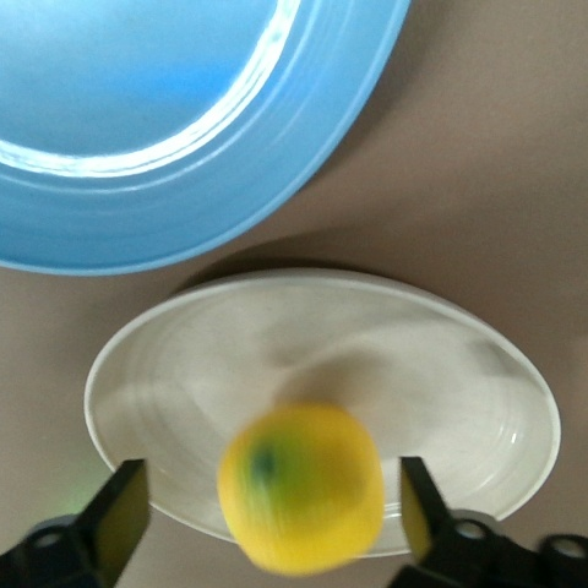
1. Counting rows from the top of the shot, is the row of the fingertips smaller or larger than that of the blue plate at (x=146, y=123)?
larger
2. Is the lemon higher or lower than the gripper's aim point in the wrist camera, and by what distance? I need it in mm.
down 6
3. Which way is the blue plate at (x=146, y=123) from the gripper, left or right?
left
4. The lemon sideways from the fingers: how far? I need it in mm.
right 9
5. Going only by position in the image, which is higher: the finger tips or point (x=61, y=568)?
the finger tips
